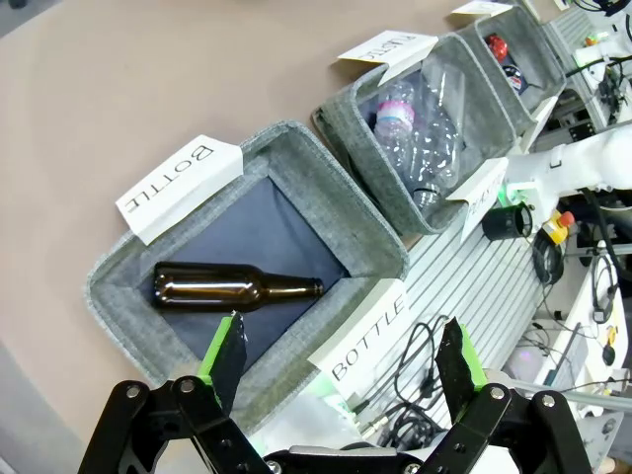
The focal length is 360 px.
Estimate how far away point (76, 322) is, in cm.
34.1
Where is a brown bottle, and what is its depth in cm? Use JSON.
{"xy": [192, 286], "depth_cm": 35.6}
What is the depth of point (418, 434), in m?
0.658
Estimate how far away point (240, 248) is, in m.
0.421
